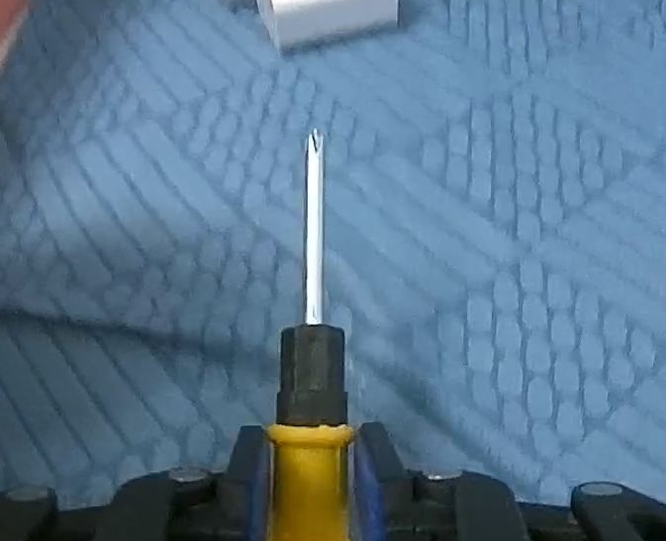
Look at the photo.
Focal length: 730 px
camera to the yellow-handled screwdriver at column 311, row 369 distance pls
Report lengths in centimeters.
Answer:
13.9 cm.
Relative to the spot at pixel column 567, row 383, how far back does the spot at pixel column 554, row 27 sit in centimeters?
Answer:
8.5 cm.
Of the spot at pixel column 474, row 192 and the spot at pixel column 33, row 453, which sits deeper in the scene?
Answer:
The spot at pixel column 474, row 192.
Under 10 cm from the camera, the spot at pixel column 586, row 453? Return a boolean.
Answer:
False
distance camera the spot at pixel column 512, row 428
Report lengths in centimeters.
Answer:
20.5 cm.
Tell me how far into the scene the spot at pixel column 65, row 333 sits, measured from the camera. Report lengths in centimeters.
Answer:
22.2 cm.
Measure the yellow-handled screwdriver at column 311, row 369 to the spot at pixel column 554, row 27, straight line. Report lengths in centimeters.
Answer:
22.5 cm.
